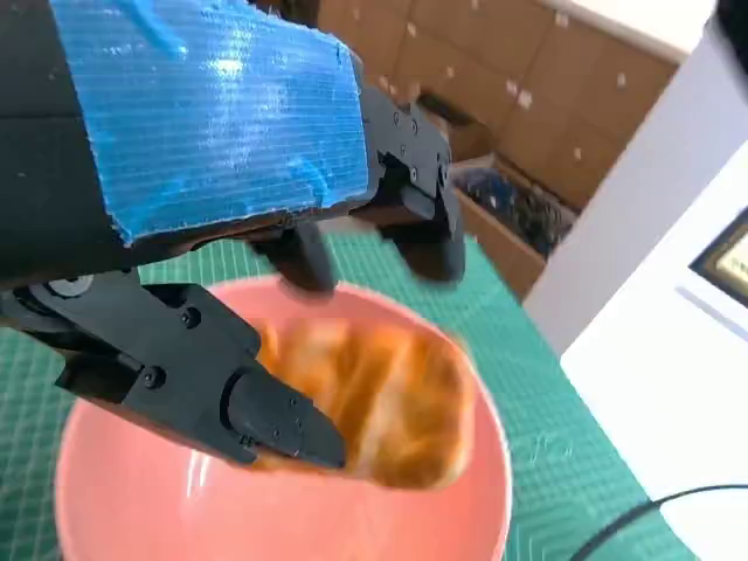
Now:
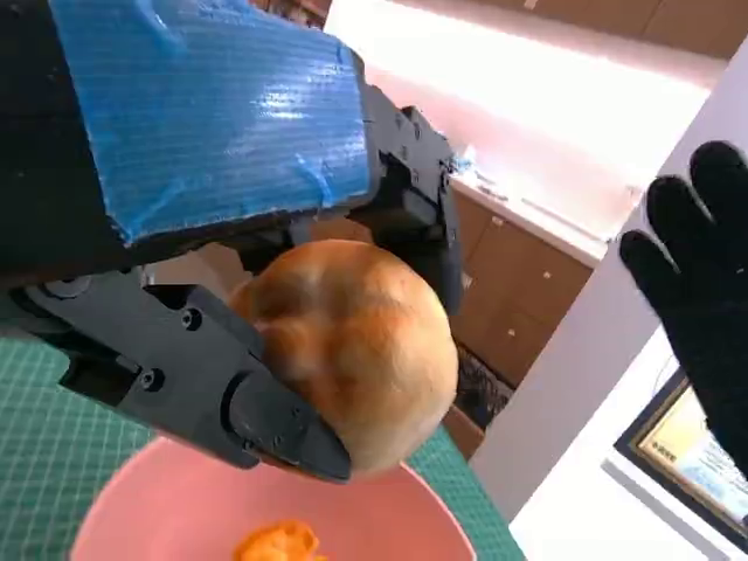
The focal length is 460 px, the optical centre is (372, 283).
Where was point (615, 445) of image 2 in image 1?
[690, 267]
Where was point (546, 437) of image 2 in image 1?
[610, 264]
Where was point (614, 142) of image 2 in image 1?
out of view
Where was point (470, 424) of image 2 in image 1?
[531, 255]
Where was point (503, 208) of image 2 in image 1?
[567, 3]
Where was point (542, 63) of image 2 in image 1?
out of view
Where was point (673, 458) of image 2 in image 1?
out of view
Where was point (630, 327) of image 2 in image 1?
[719, 134]
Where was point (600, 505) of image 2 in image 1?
[666, 325]
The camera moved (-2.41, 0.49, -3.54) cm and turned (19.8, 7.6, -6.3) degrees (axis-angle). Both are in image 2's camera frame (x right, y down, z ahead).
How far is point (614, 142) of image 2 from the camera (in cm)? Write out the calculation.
Match in image 1: out of view, so can't triangulate
Depth by eye ≈ 166.3 cm
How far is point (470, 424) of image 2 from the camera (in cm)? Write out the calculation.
Match in image 1: (531, 255)
Lens distortion: small
Without the rotation = (531, 255) rotated by (-19.8, -7.6, 6.3) degrees = (464, 430)
Disparity in x = 464 − 470 = -6 px, too small to triangulate
Depth by eye ≈ 144.7 cm
